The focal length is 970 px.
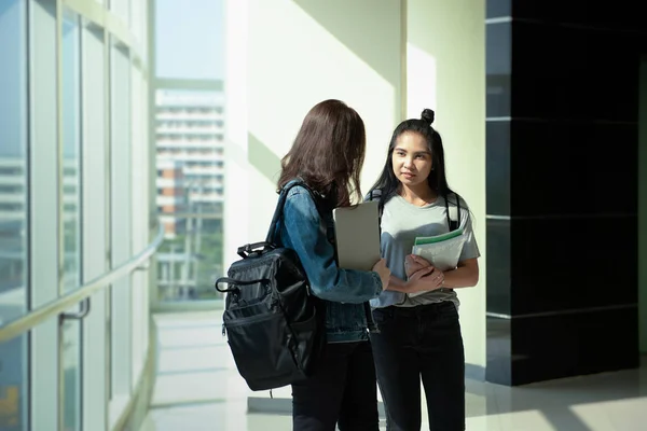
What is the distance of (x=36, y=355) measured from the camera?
3.66m

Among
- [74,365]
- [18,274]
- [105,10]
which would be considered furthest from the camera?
[105,10]

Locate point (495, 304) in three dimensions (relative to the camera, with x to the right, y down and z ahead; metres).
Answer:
(1.32, 0.68, 7.43)

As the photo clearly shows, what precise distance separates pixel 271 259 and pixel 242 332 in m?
0.24

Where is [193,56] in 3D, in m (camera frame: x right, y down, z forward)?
(-1.88, -2.30, 13.99)

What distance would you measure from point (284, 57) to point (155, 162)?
300 inches

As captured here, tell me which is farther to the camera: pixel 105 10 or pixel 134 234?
pixel 134 234

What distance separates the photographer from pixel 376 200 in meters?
3.31

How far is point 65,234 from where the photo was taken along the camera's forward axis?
455 centimetres

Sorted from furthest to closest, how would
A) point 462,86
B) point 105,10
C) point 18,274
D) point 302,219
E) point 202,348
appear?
point 202,348 → point 462,86 → point 105,10 → point 18,274 → point 302,219

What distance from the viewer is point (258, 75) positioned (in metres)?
6.29

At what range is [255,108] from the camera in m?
6.29

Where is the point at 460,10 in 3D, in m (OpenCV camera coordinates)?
(1.11, -1.65, 7.77)

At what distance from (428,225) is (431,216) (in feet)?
0.14

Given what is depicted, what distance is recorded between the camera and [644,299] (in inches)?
347

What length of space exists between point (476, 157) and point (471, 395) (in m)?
1.87

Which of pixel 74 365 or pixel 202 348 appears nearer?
pixel 74 365

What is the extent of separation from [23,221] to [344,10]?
3.33m

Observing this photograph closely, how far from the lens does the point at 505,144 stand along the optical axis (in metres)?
7.37

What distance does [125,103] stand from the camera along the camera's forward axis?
691 cm

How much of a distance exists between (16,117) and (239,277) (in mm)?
1115

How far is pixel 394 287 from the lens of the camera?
3.35 meters

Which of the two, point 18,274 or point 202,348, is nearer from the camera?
point 18,274
